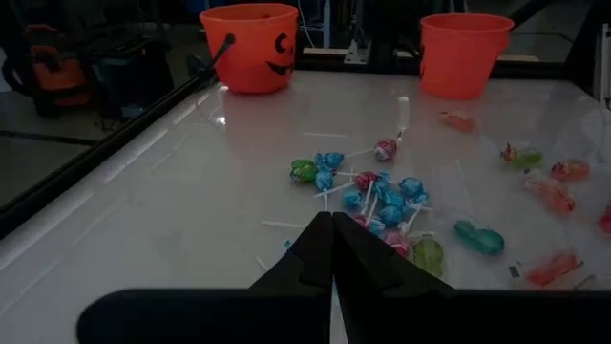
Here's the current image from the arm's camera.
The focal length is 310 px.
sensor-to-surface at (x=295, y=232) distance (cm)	30.6
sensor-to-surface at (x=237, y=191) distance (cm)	36.0
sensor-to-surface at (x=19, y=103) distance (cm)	269.2
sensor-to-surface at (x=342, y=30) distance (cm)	294.7
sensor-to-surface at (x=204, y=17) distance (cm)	52.0
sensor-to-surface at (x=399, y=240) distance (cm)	27.7
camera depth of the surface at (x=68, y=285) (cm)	26.6
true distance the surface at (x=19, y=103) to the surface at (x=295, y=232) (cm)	353.4
